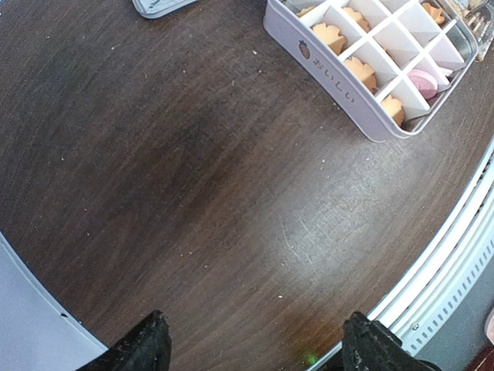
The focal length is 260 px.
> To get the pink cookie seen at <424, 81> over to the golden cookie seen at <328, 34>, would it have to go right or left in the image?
Left
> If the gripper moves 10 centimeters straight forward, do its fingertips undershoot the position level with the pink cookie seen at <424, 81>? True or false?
True
